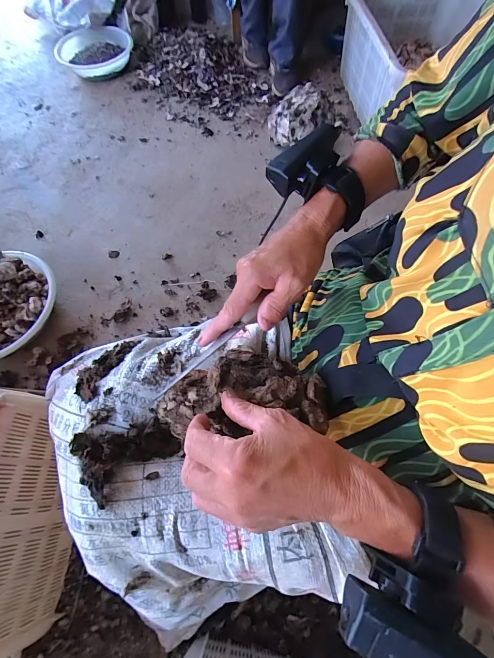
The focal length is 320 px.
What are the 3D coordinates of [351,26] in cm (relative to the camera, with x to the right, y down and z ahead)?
(35.3, -102.6, 106.3)

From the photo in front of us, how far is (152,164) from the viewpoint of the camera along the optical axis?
1.077 m

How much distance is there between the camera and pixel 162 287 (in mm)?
870

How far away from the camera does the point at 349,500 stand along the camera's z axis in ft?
0.676

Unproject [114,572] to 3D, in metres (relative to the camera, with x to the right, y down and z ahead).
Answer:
(-0.129, 0.235, 0.313)

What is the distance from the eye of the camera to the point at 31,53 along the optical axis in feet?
4.583

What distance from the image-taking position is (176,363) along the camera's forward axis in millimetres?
358

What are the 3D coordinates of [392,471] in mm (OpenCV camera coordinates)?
(115, 113, 261)

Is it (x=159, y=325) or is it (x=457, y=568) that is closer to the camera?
(x=457, y=568)

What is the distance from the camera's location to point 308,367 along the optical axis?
0.329m

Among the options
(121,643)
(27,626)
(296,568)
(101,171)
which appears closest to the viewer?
(296,568)

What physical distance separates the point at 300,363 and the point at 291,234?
135mm

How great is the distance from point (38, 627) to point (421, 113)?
2.860ft

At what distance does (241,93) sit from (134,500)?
4.744 ft

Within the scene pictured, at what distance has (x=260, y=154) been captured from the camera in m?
1.055

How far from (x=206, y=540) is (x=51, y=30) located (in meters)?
2.131

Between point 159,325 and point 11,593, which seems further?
point 159,325

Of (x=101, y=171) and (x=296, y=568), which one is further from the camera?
(x=101, y=171)

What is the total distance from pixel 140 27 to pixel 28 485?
1803mm

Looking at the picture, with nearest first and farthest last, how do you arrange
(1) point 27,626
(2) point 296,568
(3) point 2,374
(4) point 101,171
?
(2) point 296,568 → (1) point 27,626 → (3) point 2,374 → (4) point 101,171

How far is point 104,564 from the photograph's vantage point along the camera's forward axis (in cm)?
31.2

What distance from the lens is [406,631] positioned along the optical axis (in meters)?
0.177

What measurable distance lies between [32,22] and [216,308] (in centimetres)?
180.7
